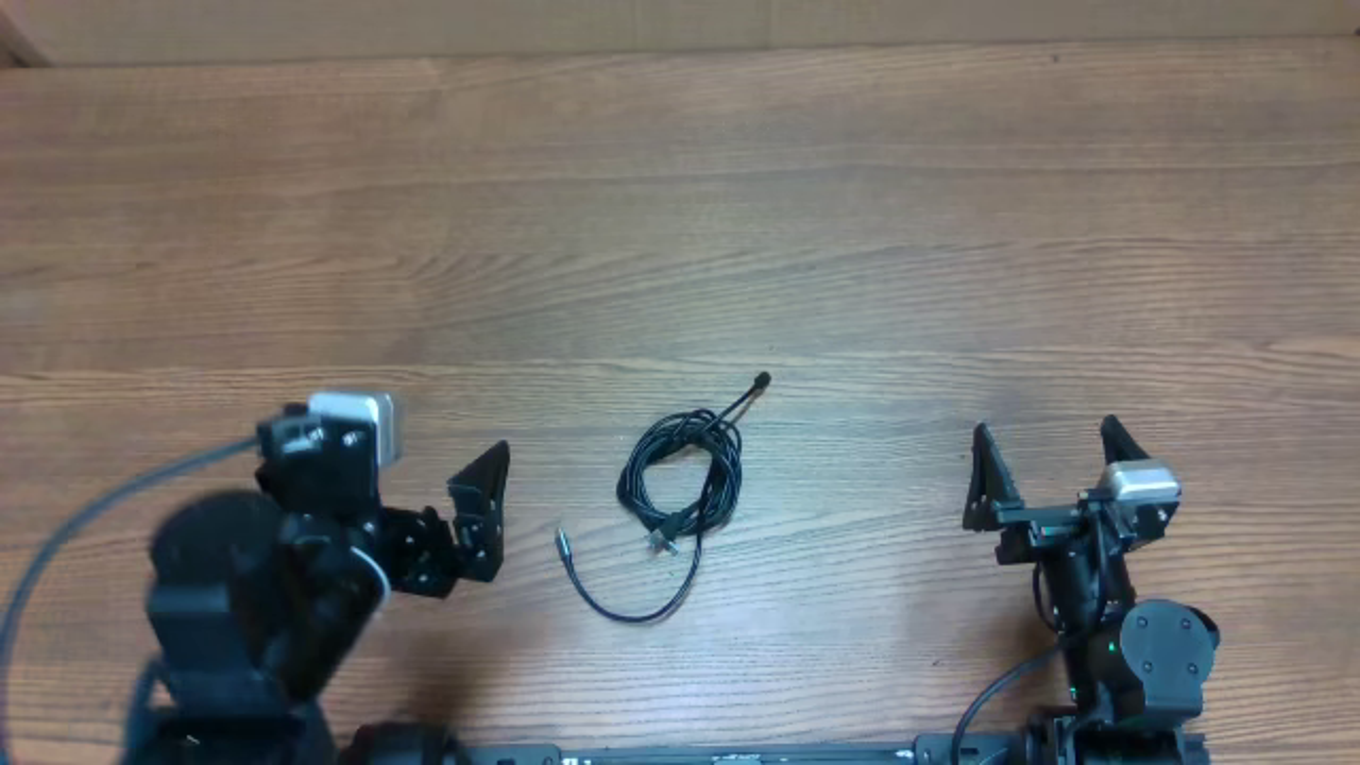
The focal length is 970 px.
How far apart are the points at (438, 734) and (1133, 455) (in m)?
0.546
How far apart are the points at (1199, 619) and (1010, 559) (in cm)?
14.9
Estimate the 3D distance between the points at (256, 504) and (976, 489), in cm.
51.2
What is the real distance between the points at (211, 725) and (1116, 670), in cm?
51.4
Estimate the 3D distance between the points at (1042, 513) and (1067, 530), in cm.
2.0
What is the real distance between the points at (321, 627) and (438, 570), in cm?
7.5
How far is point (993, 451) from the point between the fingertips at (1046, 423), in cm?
6.1
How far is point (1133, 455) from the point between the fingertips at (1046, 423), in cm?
6.5
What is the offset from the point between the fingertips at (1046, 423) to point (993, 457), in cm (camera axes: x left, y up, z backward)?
5.1, -2.4, 3.3
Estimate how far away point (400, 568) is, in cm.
55.3
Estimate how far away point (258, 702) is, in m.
0.448
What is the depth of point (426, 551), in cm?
54.3
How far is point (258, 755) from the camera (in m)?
0.425
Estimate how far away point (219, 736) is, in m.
0.439
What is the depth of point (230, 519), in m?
0.444
